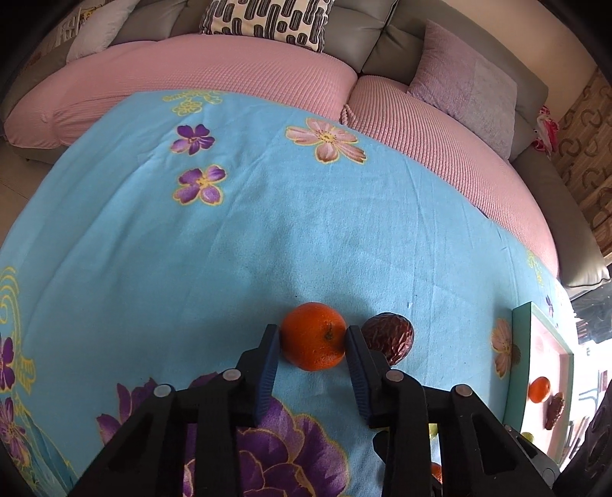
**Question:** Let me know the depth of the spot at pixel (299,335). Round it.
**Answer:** 12 centimetres

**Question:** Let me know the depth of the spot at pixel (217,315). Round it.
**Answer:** 13 centimetres

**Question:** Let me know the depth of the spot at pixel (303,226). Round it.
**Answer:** 17 centimetres

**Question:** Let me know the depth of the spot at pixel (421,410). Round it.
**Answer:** 6 centimetres

